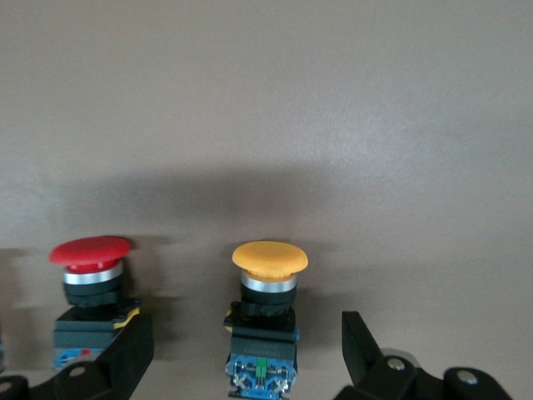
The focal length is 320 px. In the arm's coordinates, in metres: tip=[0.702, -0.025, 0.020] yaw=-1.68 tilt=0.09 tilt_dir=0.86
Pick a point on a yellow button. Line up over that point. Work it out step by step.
Yellow button: pixel (268, 310)
Going straight down, the gripper lands at: (247, 316)
Error right in the image ≈ 0.011 m
Error up in the image ≈ 0.003 m
Image right, in the arm's axes = (cos(yaw), sin(yaw)) = (cos(-1.68), sin(-1.68)) = (-0.109, -0.994)
Image up, in the arm's axes = (-sin(yaw), cos(yaw)) = (0.994, -0.109)
Move = error right * image right + error up * image up = 0.011 * (-0.109, -0.994) + 0.003 * (0.994, -0.109) = (0.002, -0.011) m
Target = tip + move = (0.702, -0.025) + (0.002, -0.011) = (0.704, -0.036) m
Distance to move = sqrt(0.002^2 + (-0.011)^2) = 0.011 m
Lined up before the move (within 0.02 m)? 0.011 < 0.02, so yes
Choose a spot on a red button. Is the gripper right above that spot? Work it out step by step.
Red button: pixel (91, 292)
Going straight down, the gripper lands at: (247, 316)
Error right in the image ≈ -0.083 m
Error up in the image ≈ 0.012 m
Image right, in the arm's axes = (cos(yaw), sin(yaw)) = (cos(-1.68), sin(-1.68)) = (-0.109, -0.994)
Image up, in the arm's axes = (-sin(yaw), cos(yaw)) = (0.994, -0.109)
Move = error right * image right + error up * image up = -0.083 * (-0.109, -0.994) + 0.012 * (0.994, -0.109) = (0.021, 0.081) m
Target = tip + move = (0.702, -0.025) + (0.021, 0.081) = (0.723, 0.056) m
Distance to move = sqrt(0.021^2 + 0.081^2) = 0.084 m
Lined up (within 0.02 m)? 0.084 >= 0.02, so no
